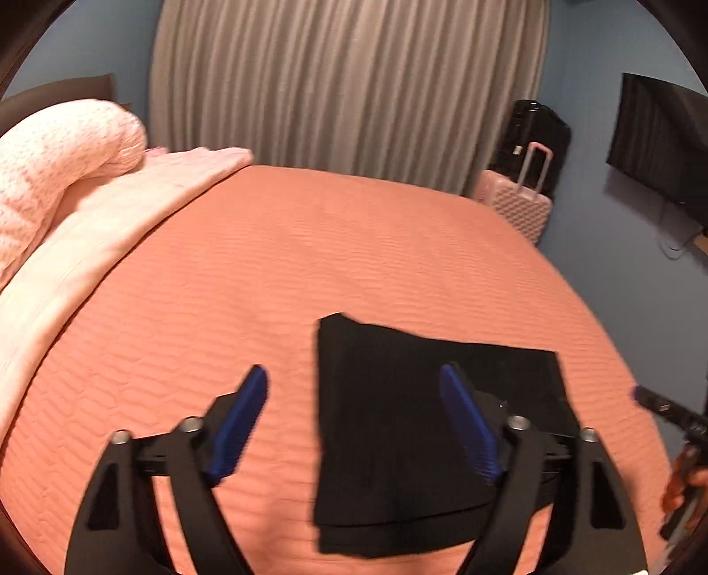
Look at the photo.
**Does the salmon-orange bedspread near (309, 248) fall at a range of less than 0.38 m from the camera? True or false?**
false

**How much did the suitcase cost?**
I can't tell the suitcase's price from a photo.

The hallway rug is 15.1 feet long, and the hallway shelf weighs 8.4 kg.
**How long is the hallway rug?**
The hallway rug is 15.1 feet long.

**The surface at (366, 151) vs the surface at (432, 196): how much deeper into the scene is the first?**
approximately 0.32 m

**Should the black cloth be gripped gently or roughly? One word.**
Gently

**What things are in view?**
There is a bed with a bedspread, a pillow, a folded black cloth, curtains, a pink suitcase, a black bag, a wall-mounted screen and gripper parts.

